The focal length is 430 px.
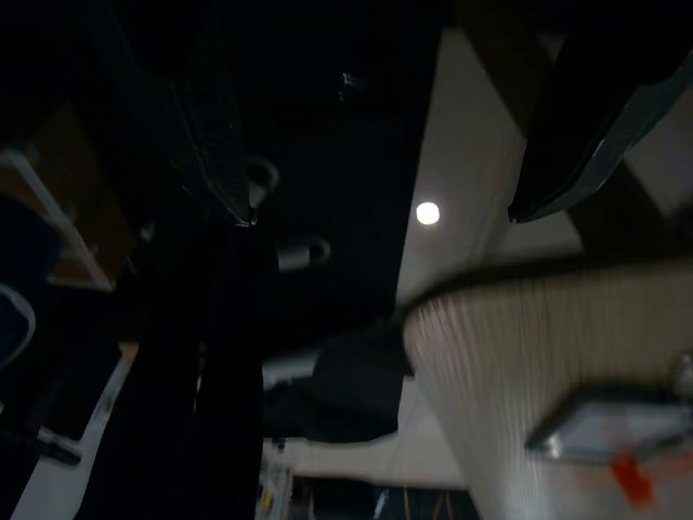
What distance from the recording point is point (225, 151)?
86mm

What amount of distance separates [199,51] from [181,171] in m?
0.022

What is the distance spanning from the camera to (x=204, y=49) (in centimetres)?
7.0

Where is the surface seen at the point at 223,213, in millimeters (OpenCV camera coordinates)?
(-28, -12, 97)

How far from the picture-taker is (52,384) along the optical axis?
1016mm

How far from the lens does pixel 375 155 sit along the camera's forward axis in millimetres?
863

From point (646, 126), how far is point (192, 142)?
0.077 m

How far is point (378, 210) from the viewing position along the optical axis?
0.886 metres

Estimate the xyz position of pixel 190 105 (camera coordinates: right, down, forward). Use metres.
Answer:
(-0.025, -0.026, 0.068)

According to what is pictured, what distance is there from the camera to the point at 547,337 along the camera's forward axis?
0.696 feet

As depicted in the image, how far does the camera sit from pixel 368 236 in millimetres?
899

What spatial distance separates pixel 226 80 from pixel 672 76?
74 millimetres

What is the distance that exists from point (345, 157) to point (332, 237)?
0.542ft

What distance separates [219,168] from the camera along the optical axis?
0.085m

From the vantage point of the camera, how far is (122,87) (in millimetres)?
65

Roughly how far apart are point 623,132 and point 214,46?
0.233 ft

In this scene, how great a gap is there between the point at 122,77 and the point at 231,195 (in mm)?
33

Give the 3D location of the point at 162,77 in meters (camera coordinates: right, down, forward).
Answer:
(-0.028, -0.028, 0.064)
